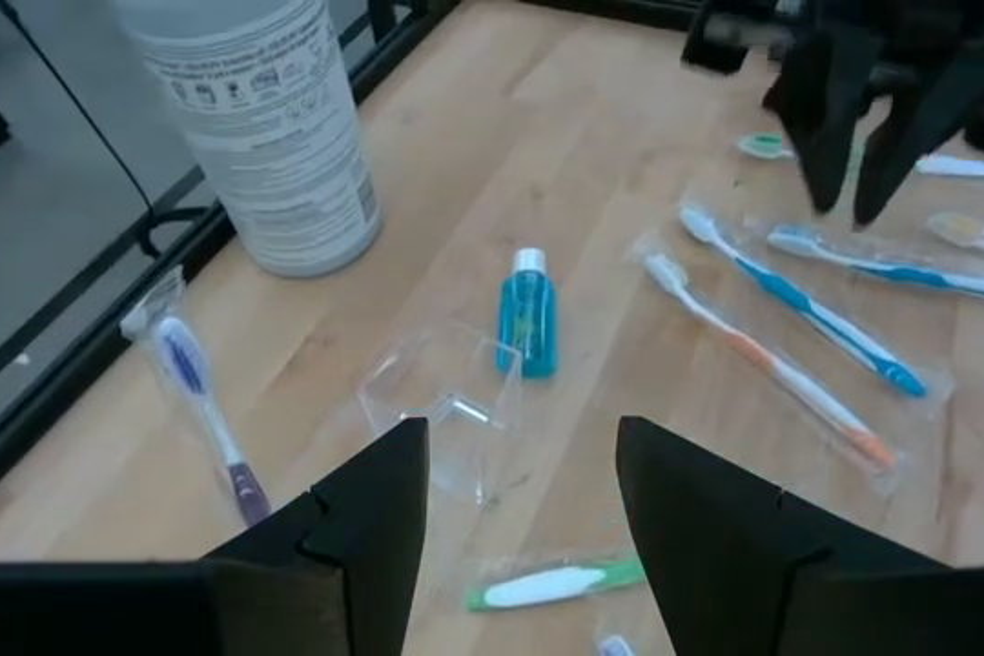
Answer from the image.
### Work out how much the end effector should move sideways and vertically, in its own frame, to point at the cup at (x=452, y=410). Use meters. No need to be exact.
0.02 left and 0.11 down

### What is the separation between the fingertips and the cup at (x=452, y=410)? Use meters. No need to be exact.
0.25

